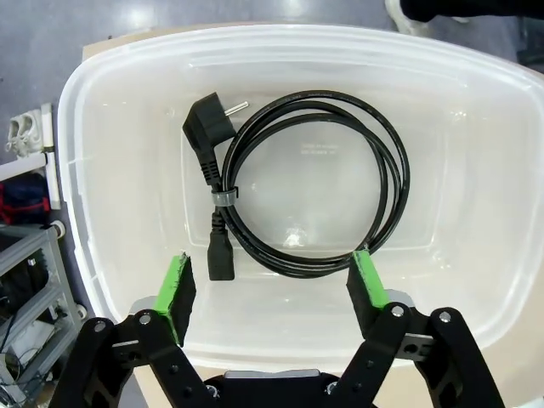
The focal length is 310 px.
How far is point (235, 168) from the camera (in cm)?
24.0
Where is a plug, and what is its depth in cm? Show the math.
Pixel: (219, 250)
Opposite edges: (217, 211), (222, 279)
Apparent size = √((222 − 217)² + (279 − 211)²) = 68 px
Actual size ≈ 6.1 cm
Distance from the camera = focal length × actual size / apparent size = 310 × 6.1 / 68 = 27.8 cm
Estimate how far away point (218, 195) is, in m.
0.243
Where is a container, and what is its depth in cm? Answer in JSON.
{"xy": [463, 108], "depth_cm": 22.3}
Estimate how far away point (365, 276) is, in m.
0.122
